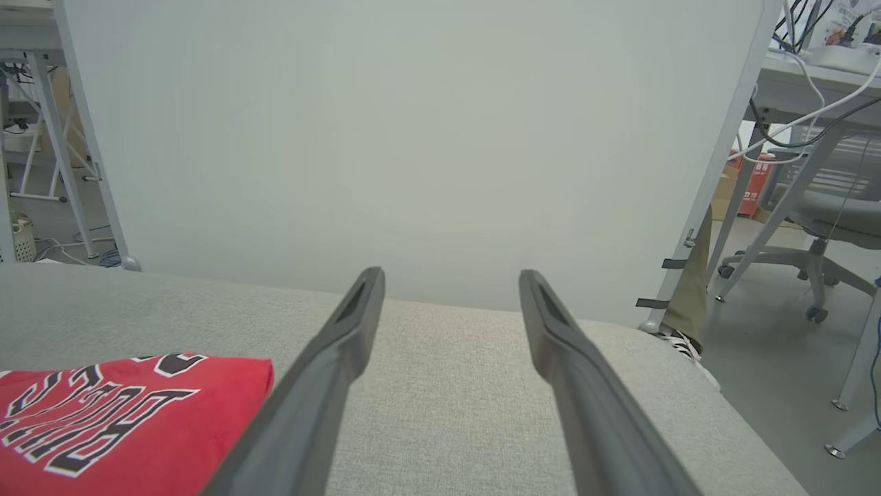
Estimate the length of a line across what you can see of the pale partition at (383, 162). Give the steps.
True span: about 117.8 cm
Edges: (104, 162), (708, 162)
Span in pixels = 708 - 104 = 604 px
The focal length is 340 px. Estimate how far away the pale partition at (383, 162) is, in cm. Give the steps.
Depth = focal length * true span / span in pixels = 340 * 117.8 / 604 = 66.3 cm
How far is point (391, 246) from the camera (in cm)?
69.4
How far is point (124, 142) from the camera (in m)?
0.662
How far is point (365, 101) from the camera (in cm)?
58.6
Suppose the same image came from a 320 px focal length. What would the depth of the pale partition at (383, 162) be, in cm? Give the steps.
Depth = focal length * true span / span in pixels = 320 * 117.8 / 604 = 62.4 cm
